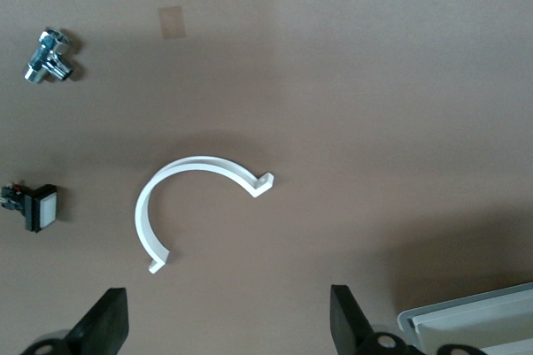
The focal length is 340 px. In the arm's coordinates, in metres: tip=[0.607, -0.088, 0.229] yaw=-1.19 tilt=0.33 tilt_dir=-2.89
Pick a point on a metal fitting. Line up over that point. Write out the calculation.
Metal fitting: pixel (49, 57)
Going straight down, the gripper lands at: (251, 133)
Error right in the picture ≈ -0.202 m
Error up in the picture ≈ 0.084 m
Picture right, in the arm's axes = (cos(yaw), sin(yaw)) = (cos(-1.19), sin(-1.19)) = (0.372, -0.928)
Picture up, in the arm's axes = (-sin(yaw), cos(yaw)) = (0.928, 0.372)
Move = error right · picture right + error up · picture up = -0.202 · (0.372, -0.928) + 0.084 · (0.928, 0.372) = (0.003, 0.219) m
Target = tip + move = (0.607, -0.088) + (0.003, 0.219) = (0.610, 0.131) m
Length of the move = √(0.003² + 0.219²) = 0.219 m
Lined up before the move (within 0.02 m)? 0.219 ≥ 0.02, so no
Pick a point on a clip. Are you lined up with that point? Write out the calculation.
Clip: pixel (144, 210)
Going straight down, the gripper lands at: (251, 133)
Error right in the picture ≈ -0.130 m
Error up in the picture ≈ -0.094 m
Picture right, in the arm's axes = (cos(yaw), sin(yaw)) = (cos(-1.19), sin(-1.19)) = (0.372, -0.928)
Picture up, in the arm's axes = (-sin(yaw), cos(yaw)) = (0.928, 0.372)
Move = error right · picture right + error up · picture up = -0.130 · (0.372, -0.928) + (-0.094) · (0.928, 0.372) = (-0.136, 0.086) m
Target = tip + move = (0.607, -0.088) + (-0.136, 0.086) = (0.471, -0.002) m
Length of the move = √((-0.136)² + 0.086²) = 0.161 m
Lined up (within 0.02 m)? 0.161 ≥ 0.02, so no
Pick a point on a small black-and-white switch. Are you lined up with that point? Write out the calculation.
Small black-and-white switch: pixel (31, 209)
Going straight down, the gripper lands at: (251, 133)
Error right in the picture ≈ -0.255 m
Error up in the picture ≈ -0.081 m
Picture right, in the arm's axes = (cos(yaw), sin(yaw)) = (cos(-1.19), sin(-1.19)) = (0.372, -0.928)
Picture up, in the arm's axes = (-sin(yaw), cos(yaw)) = (0.928, 0.372)
Move = error right · picture right + error up · picture up = -0.255 · (0.372, -0.928) + (-0.081) · (0.928, 0.372) = (-0.170, 0.207) m
Target = tip + move = (0.607, -0.088) + (-0.170, 0.207) = (0.437, 0.119) m
Length of the move = √((-0.170)² + 0.207²) = 0.268 m
Lined up (within 0.02 m)? 0.268 ≥ 0.02, so no
